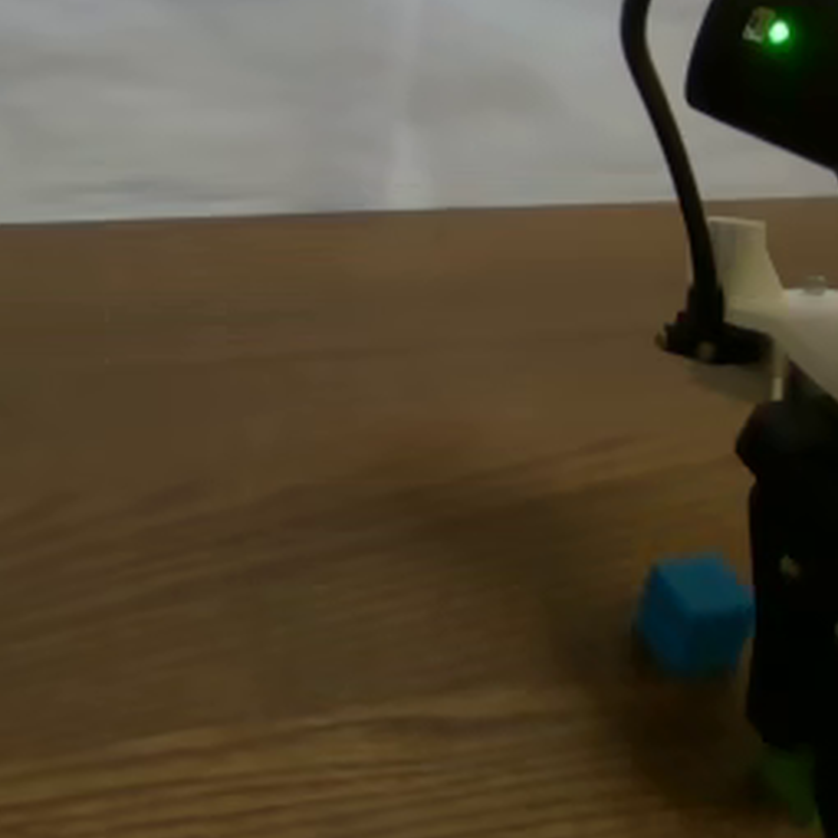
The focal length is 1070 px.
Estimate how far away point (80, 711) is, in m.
0.317
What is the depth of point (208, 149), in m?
0.634
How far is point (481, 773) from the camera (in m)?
0.306
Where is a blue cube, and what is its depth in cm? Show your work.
Position in the image: (698, 603)
Endpoints: (695, 557), (695, 675)
Size in the image = 675 - 557 = 118 px
Physical size ≈ 3.8 cm
Depth = focal length * physical size / size in the image = 1070 * 3.8 / 118 = 34.5 cm
